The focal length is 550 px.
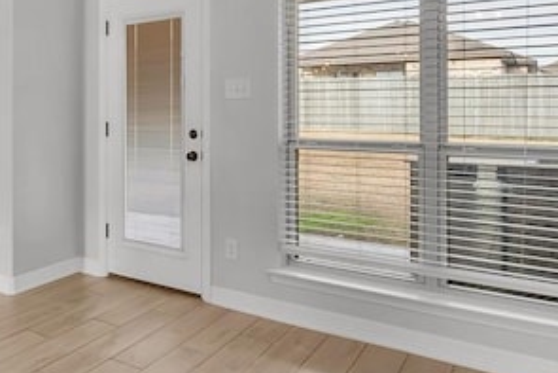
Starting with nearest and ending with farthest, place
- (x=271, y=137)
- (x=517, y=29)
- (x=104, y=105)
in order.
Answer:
(x=517, y=29), (x=271, y=137), (x=104, y=105)

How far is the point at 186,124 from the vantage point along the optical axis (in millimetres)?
3481

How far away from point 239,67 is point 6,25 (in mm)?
1586

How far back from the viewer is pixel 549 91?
2.67 meters

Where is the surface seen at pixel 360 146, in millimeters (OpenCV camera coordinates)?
(401, -222, 3026)

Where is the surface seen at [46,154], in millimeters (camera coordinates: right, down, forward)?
(-1631, -217, 3589)

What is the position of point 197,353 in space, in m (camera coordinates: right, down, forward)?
(-0.43, 0.82, 2.82)

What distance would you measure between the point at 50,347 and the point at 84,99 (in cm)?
186

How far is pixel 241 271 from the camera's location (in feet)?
11.1

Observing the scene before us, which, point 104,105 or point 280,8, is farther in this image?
point 104,105

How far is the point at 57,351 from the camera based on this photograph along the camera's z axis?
2691 millimetres

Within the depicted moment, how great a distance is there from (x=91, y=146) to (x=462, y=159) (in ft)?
7.98

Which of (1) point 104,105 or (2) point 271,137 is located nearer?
(2) point 271,137

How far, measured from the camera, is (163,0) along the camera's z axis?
3.42m

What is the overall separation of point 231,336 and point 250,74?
146 centimetres

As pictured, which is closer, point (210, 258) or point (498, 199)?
point (498, 199)

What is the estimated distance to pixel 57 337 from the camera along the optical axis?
9.30 feet

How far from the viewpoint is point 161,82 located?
3550mm

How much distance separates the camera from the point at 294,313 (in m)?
3.25

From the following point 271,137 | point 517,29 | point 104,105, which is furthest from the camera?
point 104,105

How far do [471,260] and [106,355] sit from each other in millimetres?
1817

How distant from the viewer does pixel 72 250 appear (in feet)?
12.8

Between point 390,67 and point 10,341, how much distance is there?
2441 millimetres
